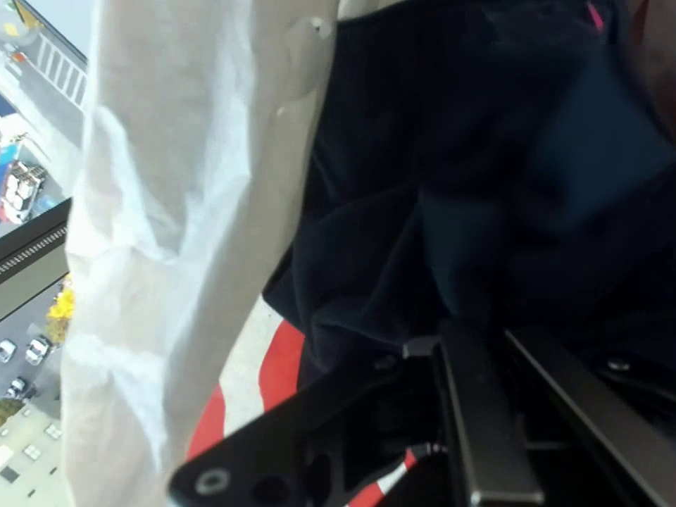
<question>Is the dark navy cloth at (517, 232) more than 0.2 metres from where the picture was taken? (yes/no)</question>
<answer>No.</answer>
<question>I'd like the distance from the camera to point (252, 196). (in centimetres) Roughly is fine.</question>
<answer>About 13 centimetres.</answer>
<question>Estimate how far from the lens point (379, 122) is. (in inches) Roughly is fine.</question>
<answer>About 6 inches.</answer>
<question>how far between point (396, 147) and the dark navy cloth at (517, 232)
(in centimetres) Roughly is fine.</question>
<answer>About 4 centimetres.</answer>
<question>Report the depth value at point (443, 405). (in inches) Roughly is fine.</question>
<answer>About 4 inches.</answer>
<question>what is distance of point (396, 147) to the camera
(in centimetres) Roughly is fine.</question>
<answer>About 15 centimetres.</answer>
